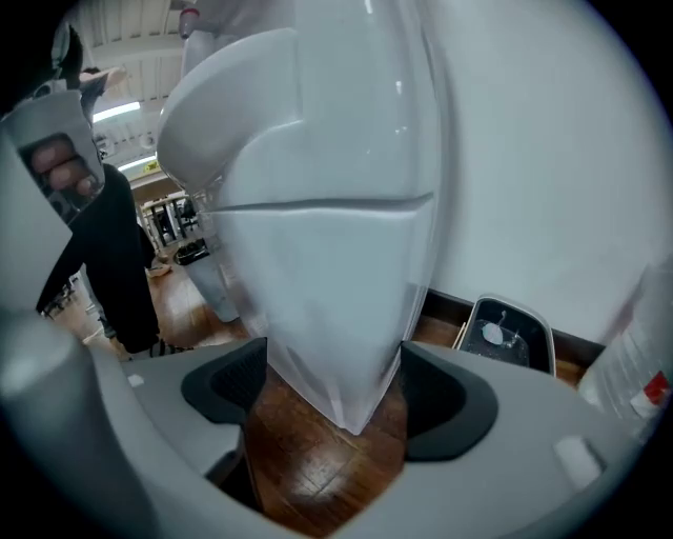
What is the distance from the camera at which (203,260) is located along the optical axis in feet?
1.206

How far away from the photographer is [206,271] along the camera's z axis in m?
0.380
